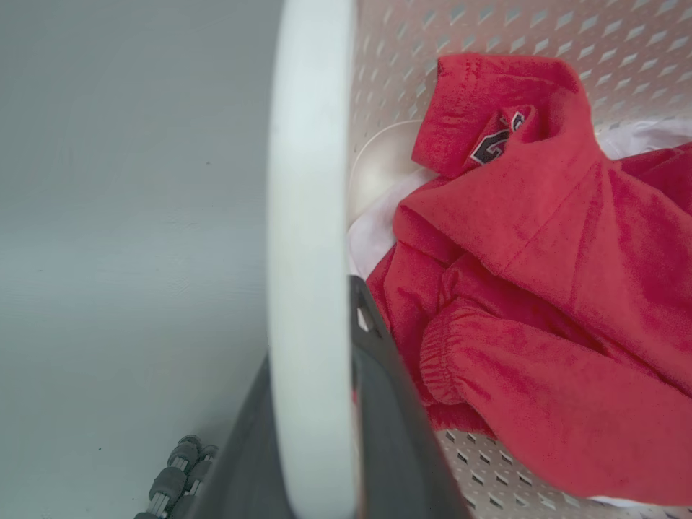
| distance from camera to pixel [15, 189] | 12 in |
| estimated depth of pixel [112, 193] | 12 in |
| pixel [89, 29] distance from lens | 12 in |
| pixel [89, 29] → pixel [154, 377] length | 13 in |
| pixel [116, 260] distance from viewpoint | 12 in |
